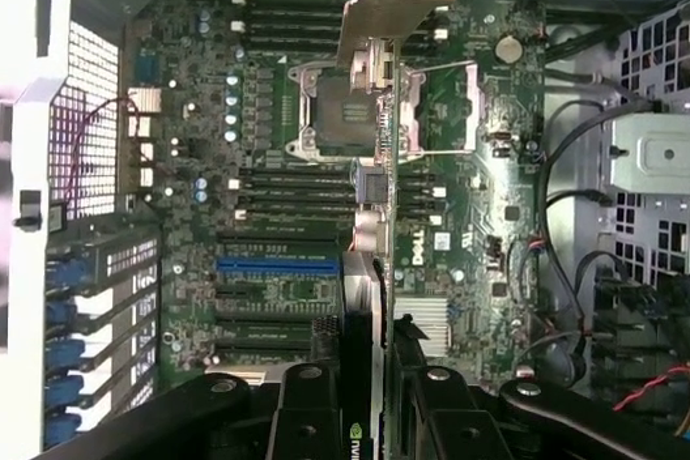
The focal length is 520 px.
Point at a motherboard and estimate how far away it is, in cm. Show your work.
Pixel: (254, 132)
Endpoints: (139, 188), (532, 188)
Span in pixels = 532 - 139 = 393 px
True span ≈ 29.2 cm
Distance from the camera = focal length * true span / span in pixels = 520 * 29.2 / 393 = 38.6 cm
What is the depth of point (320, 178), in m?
0.385
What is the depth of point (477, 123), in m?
0.330
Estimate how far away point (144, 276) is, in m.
0.353
